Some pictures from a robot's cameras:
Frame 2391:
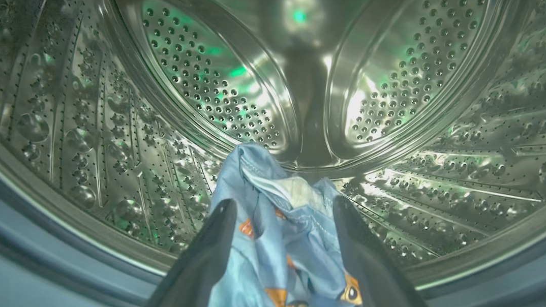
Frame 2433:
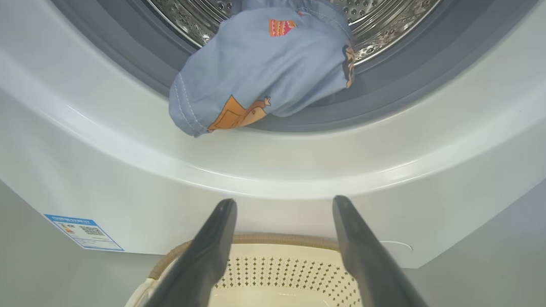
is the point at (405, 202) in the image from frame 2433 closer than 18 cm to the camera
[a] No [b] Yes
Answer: [a]
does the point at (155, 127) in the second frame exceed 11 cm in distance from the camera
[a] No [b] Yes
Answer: [b]
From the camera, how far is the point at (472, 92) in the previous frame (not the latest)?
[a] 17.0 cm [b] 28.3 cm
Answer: [b]
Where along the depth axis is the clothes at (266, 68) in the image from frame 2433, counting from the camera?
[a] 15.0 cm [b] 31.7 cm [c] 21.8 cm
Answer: [a]
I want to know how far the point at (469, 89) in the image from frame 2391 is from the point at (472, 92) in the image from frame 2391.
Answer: 0.5 cm
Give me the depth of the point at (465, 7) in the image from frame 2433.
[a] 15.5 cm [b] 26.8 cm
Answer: [a]
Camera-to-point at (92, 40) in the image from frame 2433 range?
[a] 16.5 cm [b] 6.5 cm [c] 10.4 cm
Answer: [a]
